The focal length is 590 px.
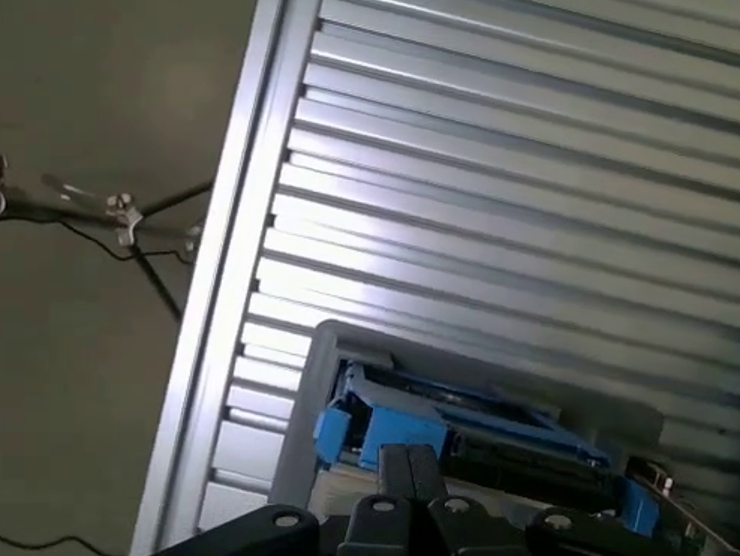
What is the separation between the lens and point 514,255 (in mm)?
360

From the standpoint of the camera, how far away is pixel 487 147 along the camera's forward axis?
36.0 centimetres

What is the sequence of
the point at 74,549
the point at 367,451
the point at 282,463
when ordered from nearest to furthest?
the point at 367,451 → the point at 282,463 → the point at 74,549

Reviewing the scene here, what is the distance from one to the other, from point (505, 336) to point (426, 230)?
8.1 cm

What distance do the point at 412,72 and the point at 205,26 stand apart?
3.311ft

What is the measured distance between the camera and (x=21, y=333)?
120.0 cm

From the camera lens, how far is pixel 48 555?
3.911 ft

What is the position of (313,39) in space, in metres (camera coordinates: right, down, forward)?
(-0.034, -0.144, 0.358)

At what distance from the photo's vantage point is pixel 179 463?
36.2 cm

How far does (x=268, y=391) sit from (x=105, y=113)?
1.069 meters

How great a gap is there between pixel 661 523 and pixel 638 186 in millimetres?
193

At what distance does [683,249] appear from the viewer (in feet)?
1.188

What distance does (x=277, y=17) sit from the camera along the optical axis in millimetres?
358

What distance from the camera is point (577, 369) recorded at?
0.361 m

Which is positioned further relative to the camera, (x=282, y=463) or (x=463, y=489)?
(x=282, y=463)

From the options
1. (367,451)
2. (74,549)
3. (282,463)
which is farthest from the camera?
(74,549)

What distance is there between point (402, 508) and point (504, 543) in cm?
2.1

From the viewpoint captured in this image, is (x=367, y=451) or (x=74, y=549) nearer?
(x=367, y=451)

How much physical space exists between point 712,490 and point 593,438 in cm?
8.9

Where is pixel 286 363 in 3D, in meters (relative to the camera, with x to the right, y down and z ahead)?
(-0.051, 0.052, 0.359)

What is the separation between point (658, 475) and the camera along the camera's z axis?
304 mm

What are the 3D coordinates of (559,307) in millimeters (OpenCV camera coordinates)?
(116, 18, 361)

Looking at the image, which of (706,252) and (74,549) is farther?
(74,549)
